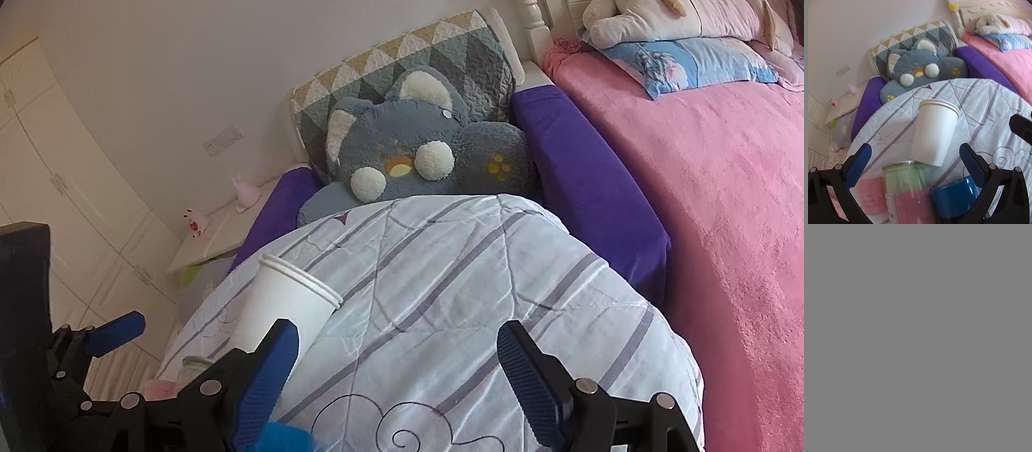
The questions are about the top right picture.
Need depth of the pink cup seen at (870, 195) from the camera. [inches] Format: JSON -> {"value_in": 4.6}
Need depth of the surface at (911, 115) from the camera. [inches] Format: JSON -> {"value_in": 9.8}
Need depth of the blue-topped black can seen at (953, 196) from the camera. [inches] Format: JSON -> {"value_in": 3.3}
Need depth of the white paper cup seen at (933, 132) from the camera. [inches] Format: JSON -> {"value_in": 5.9}
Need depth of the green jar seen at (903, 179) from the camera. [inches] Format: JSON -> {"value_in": 4.5}
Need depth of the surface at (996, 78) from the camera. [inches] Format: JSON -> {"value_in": 15.3}
